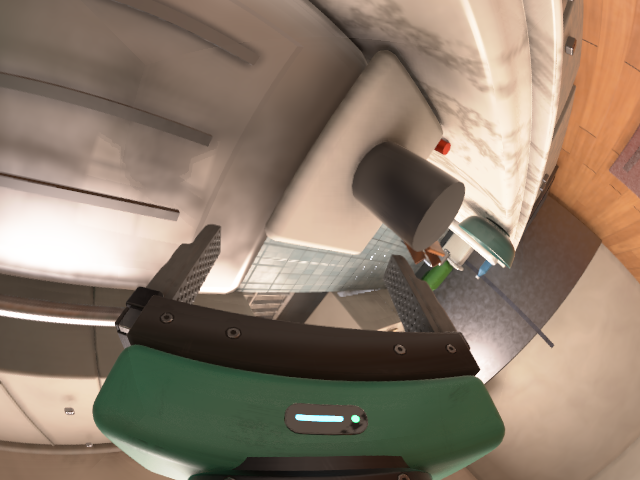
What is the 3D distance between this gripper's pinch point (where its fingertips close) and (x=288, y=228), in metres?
0.024

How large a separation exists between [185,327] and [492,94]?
18.3 cm

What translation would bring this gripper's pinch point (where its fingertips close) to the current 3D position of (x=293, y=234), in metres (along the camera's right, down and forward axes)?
(-0.010, -0.013, 0.019)

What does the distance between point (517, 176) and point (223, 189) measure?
0.292 meters

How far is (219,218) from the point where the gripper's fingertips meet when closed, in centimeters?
6.9

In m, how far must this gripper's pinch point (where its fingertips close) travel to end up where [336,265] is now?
1.393

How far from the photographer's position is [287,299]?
2024 millimetres

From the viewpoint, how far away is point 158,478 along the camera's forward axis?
0.798 m

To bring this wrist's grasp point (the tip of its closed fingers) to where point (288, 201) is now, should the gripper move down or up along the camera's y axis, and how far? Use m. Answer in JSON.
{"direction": "up", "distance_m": 0.034}

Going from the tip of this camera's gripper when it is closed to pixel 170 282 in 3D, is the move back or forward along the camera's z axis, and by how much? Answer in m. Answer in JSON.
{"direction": "back", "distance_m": 0.070}

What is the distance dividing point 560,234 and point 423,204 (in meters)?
2.638

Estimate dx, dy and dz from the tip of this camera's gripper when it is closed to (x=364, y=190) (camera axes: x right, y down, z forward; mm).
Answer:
(39, -43, 9)

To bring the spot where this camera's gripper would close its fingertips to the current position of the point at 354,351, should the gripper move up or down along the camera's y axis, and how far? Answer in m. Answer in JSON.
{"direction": "down", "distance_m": 0.024}

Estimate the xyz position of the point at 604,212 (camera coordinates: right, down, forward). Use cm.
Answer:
(223.4, -21.6, 112.4)

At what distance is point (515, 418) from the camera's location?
5.632ft

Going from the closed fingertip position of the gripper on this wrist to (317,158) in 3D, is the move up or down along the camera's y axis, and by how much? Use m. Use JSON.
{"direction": "up", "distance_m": 0.060}

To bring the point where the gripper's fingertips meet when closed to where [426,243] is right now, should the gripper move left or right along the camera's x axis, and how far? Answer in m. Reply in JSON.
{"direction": "right", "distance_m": 0.083}

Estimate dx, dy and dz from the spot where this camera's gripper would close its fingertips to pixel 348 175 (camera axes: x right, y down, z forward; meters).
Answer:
(0.029, -0.054, 0.013)

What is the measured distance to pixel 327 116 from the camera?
173 mm

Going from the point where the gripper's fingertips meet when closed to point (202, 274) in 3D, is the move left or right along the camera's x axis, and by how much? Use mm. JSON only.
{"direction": "left", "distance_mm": 52}
